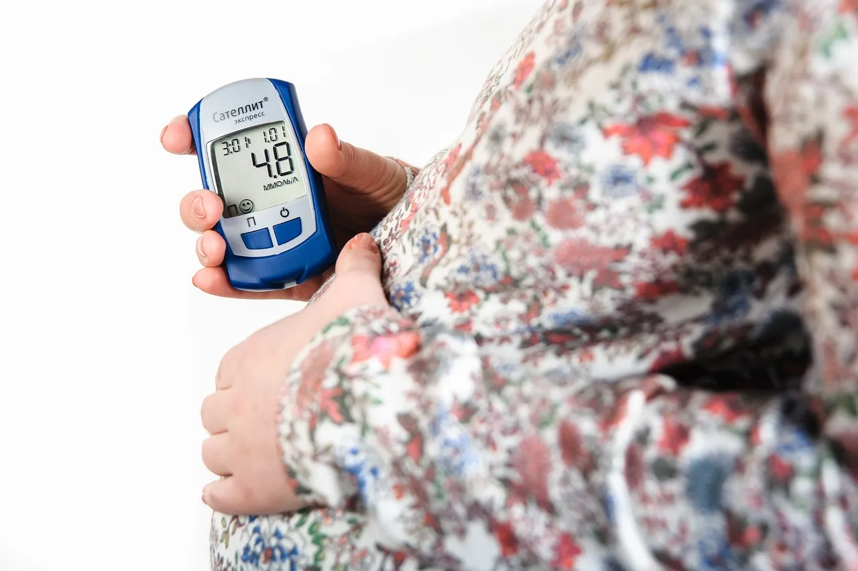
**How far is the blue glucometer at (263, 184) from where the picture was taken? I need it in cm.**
~42.7 cm

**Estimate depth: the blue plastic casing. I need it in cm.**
~42.5 cm

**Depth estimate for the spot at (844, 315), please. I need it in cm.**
~24.4 cm

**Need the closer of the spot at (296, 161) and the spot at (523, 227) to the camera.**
the spot at (523, 227)

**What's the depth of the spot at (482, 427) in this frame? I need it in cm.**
~29.0 cm

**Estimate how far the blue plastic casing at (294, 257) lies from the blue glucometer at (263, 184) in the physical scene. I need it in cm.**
~3.5 cm

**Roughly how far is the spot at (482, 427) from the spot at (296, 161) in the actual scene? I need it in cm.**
~18.4 cm

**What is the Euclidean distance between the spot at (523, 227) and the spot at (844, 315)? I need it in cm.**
~9.8 cm

